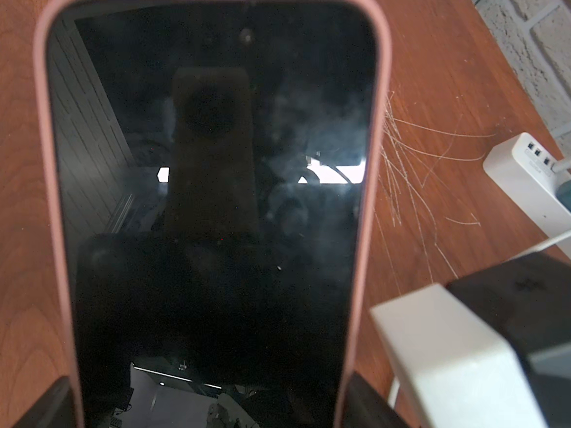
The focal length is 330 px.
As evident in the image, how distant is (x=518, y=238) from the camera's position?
1.363 feet

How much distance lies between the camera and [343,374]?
103 millimetres

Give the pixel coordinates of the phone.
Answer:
[210, 179]

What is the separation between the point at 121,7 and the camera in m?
0.056

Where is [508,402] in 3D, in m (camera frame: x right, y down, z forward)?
(0.044, 0.036, 0.082)

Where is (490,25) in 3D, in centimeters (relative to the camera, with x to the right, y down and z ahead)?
(31.2, -28.1, 59.3)

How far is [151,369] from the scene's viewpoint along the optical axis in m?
0.091

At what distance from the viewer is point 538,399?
0.082 meters

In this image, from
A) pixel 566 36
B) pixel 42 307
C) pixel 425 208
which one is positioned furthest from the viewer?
pixel 566 36

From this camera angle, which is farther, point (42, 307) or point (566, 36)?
point (566, 36)

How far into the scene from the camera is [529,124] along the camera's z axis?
1.633 ft

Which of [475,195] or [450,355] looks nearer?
[450,355]

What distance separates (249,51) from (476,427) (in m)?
0.087

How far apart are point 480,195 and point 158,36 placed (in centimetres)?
41.9

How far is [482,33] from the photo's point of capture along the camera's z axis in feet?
1.716

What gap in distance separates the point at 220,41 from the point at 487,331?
8.4 cm

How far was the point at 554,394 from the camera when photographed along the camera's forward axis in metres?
0.083

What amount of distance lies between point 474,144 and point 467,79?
9.3 centimetres
